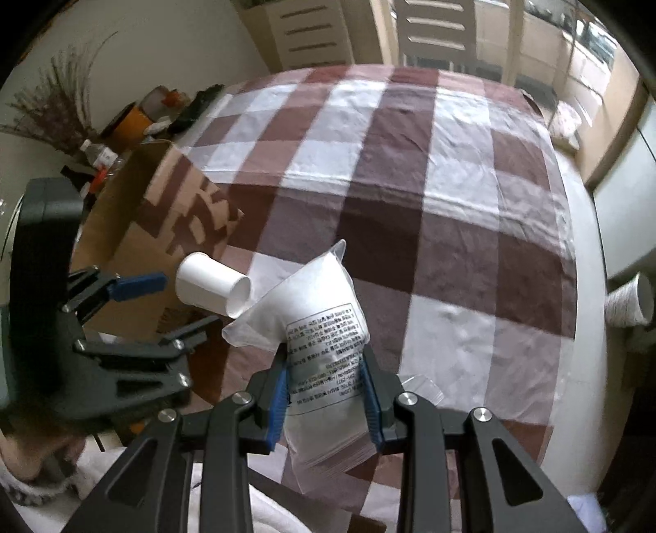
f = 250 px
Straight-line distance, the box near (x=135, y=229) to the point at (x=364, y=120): 371 mm.
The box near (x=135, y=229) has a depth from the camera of 194 mm.
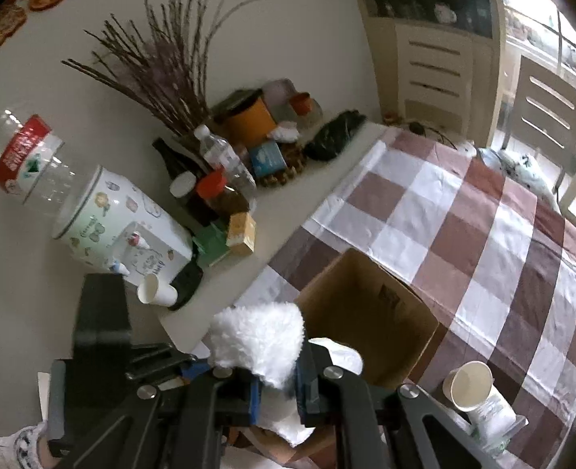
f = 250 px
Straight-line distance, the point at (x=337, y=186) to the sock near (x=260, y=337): 502 mm.
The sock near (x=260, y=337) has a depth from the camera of 85 mm.
